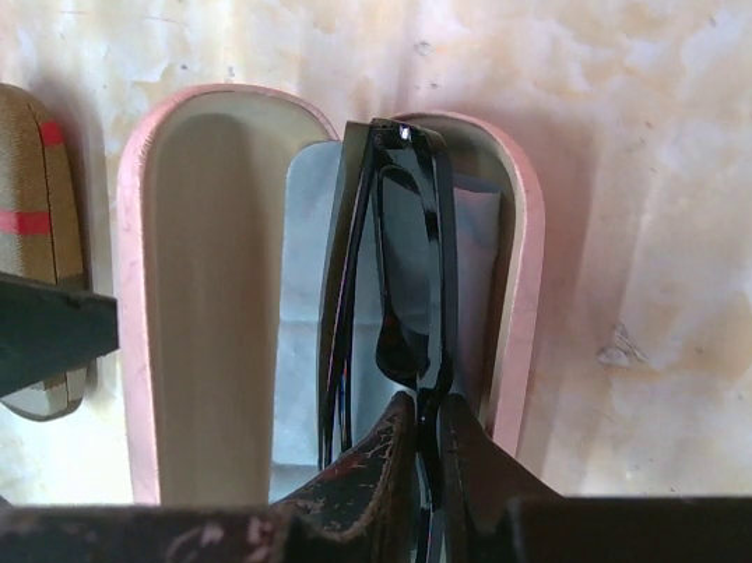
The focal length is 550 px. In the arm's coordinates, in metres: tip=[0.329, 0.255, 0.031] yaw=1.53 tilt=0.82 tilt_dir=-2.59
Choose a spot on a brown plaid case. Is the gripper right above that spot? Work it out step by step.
Brown plaid case: pixel (38, 213)
Spot straight below the gripper: (466, 384)
Error right in the picture ≈ -0.194 m
Error up in the picture ≈ 0.048 m
Picture right, in the arm's axes = (cos(yaw), sin(yaw)) = (cos(1.53), sin(1.53)) = (0.041, 0.999)
Picture up, in the arm's axes = (-sin(yaw), cos(yaw)) = (-0.999, 0.041)
Move = error right × picture right + error up × picture up = -0.194 × (0.041, 0.999) + 0.048 × (-0.999, 0.041) = (-0.056, -0.192) m
Target = tip + move = (0.329, 0.255) + (-0.056, -0.192) = (0.273, 0.063) m
Length of the move = √((-0.056)² + (-0.192)²) = 0.200 m
Lined up (within 0.02 m)? 0.200 ≥ 0.02, so no
